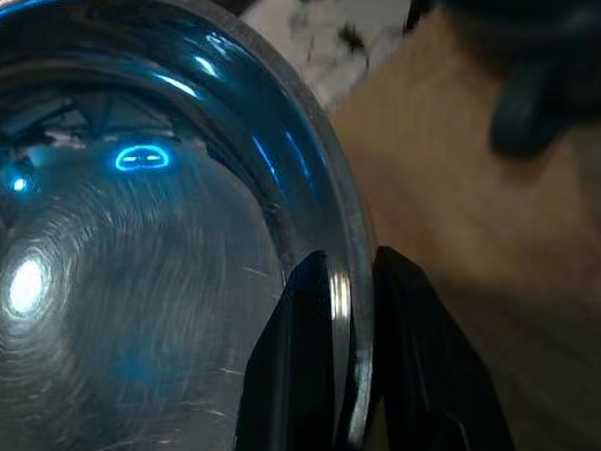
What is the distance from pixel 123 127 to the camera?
0.145m

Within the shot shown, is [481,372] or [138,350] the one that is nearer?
[481,372]

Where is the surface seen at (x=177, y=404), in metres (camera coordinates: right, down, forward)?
(-0.033, 0.047, 0.125)

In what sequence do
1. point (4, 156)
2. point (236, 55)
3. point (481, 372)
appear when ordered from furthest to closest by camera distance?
1. point (4, 156)
2. point (236, 55)
3. point (481, 372)

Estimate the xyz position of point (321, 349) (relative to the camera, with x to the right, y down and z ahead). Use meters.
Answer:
(0.003, 0.019, 0.073)

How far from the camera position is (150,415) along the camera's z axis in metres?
0.127

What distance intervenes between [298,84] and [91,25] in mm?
69

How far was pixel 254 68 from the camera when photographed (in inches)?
4.03

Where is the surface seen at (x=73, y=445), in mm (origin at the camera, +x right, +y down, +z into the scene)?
(-63, 61, 132)

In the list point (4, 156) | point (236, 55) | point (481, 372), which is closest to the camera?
point (481, 372)

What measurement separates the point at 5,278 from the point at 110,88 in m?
0.069

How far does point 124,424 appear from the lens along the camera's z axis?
129mm

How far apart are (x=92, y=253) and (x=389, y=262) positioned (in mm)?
99

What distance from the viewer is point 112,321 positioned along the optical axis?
5.38 inches

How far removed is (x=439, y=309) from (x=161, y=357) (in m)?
0.083

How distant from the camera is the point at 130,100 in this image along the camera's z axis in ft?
0.460

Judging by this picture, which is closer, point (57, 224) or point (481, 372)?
point (481, 372)

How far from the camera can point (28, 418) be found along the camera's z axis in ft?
0.447

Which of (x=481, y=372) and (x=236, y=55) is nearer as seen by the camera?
(x=481, y=372)

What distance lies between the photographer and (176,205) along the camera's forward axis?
0.141 metres

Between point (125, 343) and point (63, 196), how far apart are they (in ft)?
0.173

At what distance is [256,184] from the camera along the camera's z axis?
0.129m
